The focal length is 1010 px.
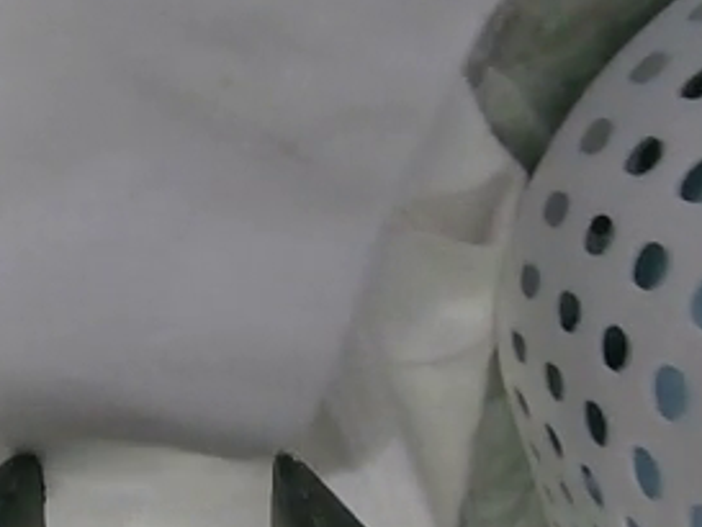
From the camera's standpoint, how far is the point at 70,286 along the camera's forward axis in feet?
0.459

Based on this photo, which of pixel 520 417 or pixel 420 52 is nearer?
pixel 420 52

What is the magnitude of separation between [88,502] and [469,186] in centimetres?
7.9

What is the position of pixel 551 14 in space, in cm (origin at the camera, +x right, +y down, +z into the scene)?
(3.0, -3.7, 16.3)

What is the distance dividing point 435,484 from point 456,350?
30 millimetres

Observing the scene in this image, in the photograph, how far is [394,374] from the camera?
17.1 centimetres

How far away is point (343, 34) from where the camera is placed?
143mm

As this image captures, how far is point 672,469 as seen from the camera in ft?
0.392

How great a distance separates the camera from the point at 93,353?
0.472 feet

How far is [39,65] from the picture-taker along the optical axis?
12.9 cm

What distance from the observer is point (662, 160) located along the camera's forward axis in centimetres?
13.7

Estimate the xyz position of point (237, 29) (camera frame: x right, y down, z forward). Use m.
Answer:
(-0.015, -0.031, 0.137)

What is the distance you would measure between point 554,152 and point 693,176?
0.030 metres

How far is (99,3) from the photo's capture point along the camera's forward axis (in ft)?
0.422

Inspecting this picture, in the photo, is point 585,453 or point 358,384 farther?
point 358,384

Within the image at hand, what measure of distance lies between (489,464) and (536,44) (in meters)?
0.081

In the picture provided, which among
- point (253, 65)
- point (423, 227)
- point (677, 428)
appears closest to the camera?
point (677, 428)

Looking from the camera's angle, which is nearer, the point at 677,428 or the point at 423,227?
the point at 677,428

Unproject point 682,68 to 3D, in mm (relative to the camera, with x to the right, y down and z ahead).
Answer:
(43, -26, 145)

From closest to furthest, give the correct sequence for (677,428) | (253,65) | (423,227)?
(677,428) < (253,65) < (423,227)

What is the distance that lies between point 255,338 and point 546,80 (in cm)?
6.1

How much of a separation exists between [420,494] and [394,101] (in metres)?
0.075

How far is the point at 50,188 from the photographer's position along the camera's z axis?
0.442ft
